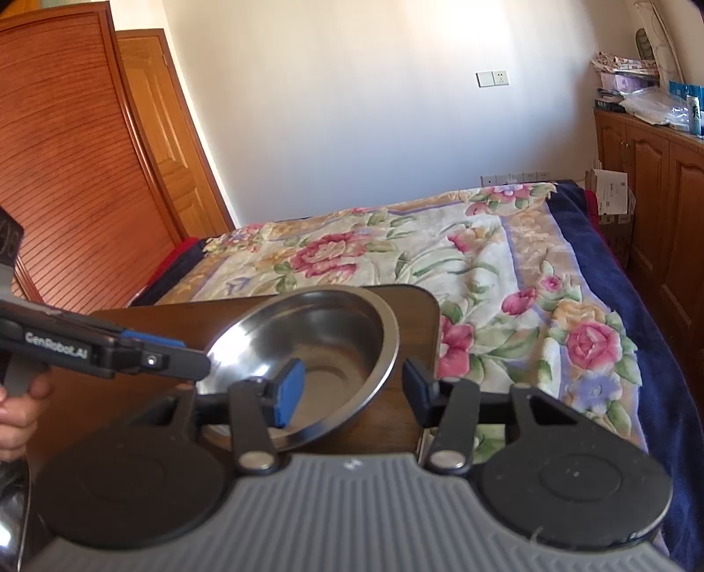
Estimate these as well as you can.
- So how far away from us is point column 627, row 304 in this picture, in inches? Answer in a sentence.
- In this image, the depth of point column 627, row 304 is roughly 19.3 in.
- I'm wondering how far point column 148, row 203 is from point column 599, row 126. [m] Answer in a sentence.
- The actual distance between point column 599, row 126 and point column 148, row 203 is close to 2.227 m.
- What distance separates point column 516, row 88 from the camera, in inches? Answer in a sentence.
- From where the picture was taken, point column 516, row 88 is about 52.5 in away.
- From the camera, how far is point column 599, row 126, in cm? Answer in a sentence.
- From the viewpoint of this photo, point column 599, row 126 is 121.8 cm away.
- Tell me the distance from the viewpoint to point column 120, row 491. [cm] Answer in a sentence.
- Looking through the camera, point column 120, row 491 is about 3.8 cm away.
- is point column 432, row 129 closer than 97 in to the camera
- yes
